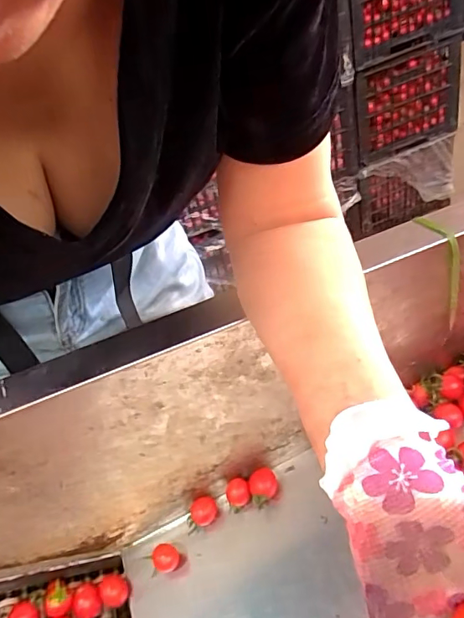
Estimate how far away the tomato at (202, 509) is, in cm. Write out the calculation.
Edges: (204, 495), (204, 527)
True size ~ 3.4 cm
Size in pixels = 527 - 495 = 32 px
Focal length ~ 490 px
Distance = focal length * true size / size in pixels = 490 * 3.4 / 32 = 52.1 cm
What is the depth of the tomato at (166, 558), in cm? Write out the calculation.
Edges: (165, 542), (165, 573)
True size ~ 3.2 cm
Size in pixels = 573 - 542 = 31 px
Distance = focal length * true size / size in pixels = 490 * 3.2 / 31 = 50.6 cm
